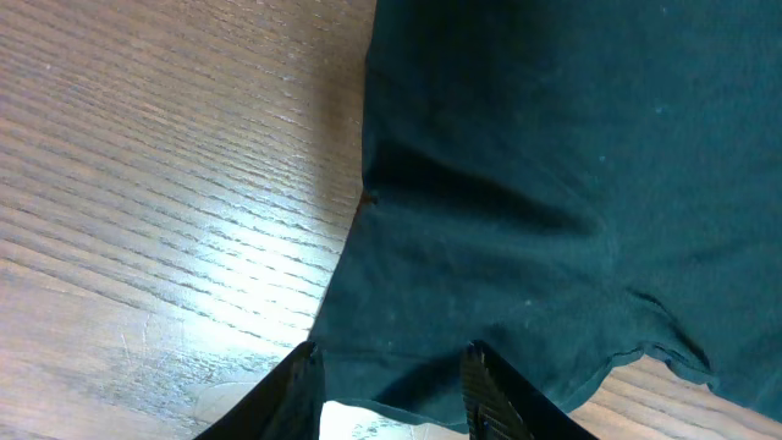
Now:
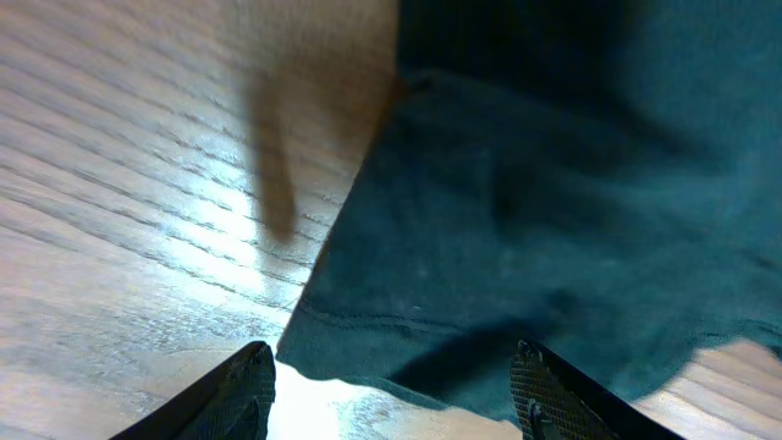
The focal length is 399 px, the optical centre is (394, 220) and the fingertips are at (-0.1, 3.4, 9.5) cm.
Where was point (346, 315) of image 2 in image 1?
[339, 351]
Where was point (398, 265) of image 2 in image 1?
[375, 312]
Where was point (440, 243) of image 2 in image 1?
[403, 295]
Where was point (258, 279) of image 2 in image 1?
[277, 327]
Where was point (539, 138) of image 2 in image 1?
[462, 221]
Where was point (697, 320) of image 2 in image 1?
[604, 343]
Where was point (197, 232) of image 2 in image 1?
[233, 295]
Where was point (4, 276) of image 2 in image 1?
[104, 332]
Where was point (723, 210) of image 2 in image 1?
[602, 260]
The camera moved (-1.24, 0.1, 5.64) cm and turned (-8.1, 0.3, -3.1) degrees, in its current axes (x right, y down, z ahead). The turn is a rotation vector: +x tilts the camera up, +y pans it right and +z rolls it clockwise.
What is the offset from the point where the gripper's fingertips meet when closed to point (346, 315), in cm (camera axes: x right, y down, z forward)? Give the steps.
Match in image 1: (339, 351)
Lens distortion: small
Without the rotation = (339, 351) rotated by (8.1, -0.3, 3.1) degrees = (334, 288)
Parallax in y = 288 - 315 = -27 px
Pixels from centre = 288 - 220 = 68 px
Depth = (focal length * move down - pixels from centre * move ahead) / parallax = (399 * 0.1 - 68 * 5.64) / (-27) = (39.9 - 383.52) / (-27) = -343.62 / (-27) = 12.7 cm
Right of the camera = (x - centre x) * depth / focal length = (346 - 394) * 12.7 / 399 = -1.5 cm
Down from the camera = (y - centre y) * depth / focal length = (315 - 220) * 12.7 / 399 = 3.0 cm
From the fingertips = (right, down, depth) - fingertips = (-1.5, 3.0, 12.7) - (-0.1, 3.4, 9.5) = (-1.4, -0.4, 3.2) cm
Between the fingers? no
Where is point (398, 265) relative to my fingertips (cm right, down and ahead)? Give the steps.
Match in image 1: (375, 312)
Lens distortion: small
Without the rotation = (375, 312) rotated by (8.1, -0.3, 3.1) degrees = (370, 253)
Parallax in x = 370 - 398 = -28 px
Pixels from centre = 370 - 394 = -24 px
Depth = (focal length * move right - pixels from centre * move ahead) / parallax = (399 * (-1.24) - (-24) * 5.64) / (-28) = (-494.76 - (-135.36)) / (-28) = -359.4 / (-28) = 12.8 cm
Right of the camera = (x - centre x) * depth / focal length = (398 - 394) * 12.8 / 399 = 0.1 cm
Down from the camera = (y - centre y) * depth / focal length = (265 - 220) * 12.8 / 399 = 1.4 cm
From the fingertips = (right, down, depth) - fingertips = (0.1, 1.4, 12.8) - (-0.1, 3.4, 9.5) = (0.2, -2.0, 3.3) cm
Between the fingers? no
